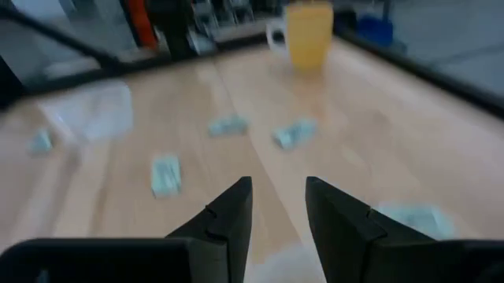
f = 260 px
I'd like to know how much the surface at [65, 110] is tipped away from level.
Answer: 0 deg
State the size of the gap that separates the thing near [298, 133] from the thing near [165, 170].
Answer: 122 millimeters
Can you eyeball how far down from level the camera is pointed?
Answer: 39 deg
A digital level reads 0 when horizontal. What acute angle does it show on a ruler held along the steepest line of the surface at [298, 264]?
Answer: 1 deg
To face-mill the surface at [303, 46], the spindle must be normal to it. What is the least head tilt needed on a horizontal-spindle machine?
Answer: 8 deg
